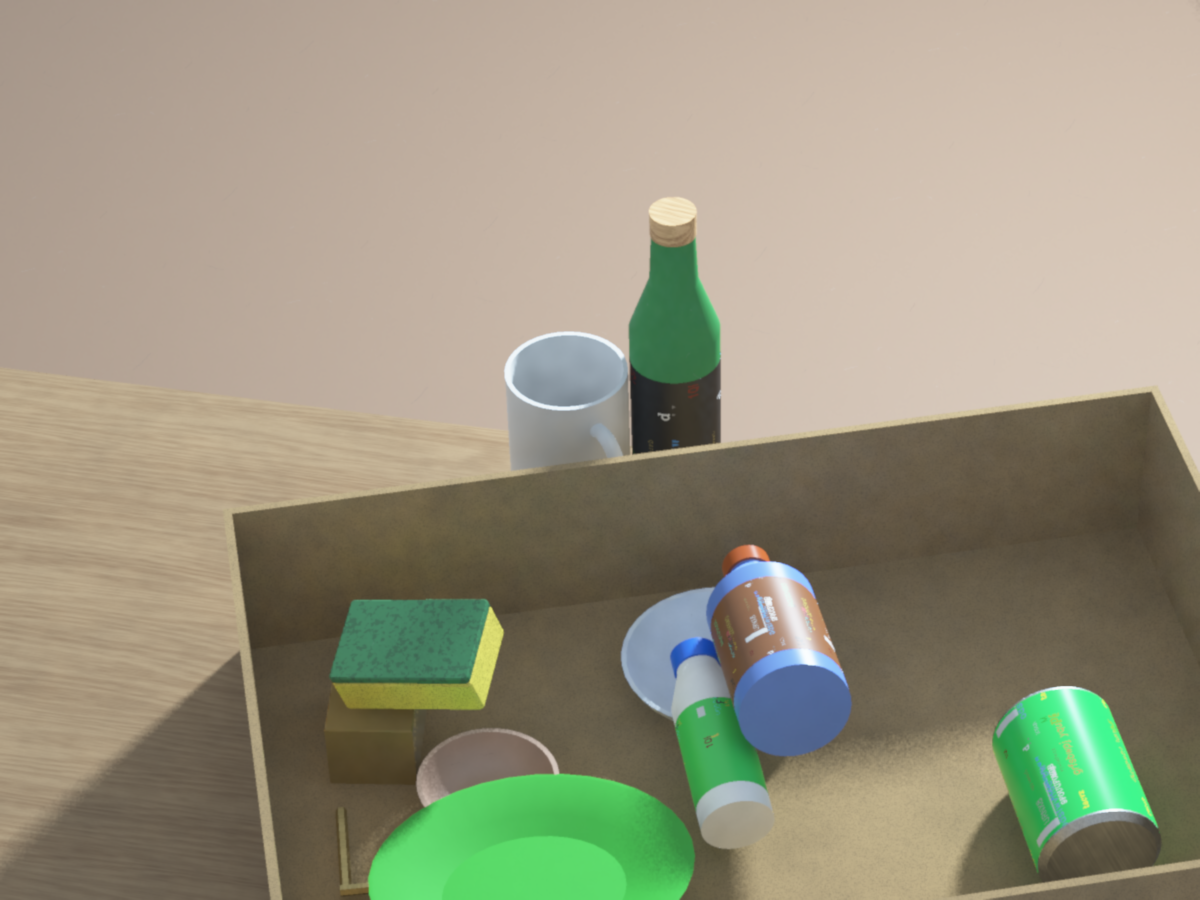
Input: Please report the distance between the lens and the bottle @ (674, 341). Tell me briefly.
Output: Depth: 2.05 m.
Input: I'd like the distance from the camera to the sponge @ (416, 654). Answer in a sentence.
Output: The sponge @ (416, 654) sits about 1.91 m away.
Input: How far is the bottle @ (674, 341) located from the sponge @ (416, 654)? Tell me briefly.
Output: About 0.29 m apart.
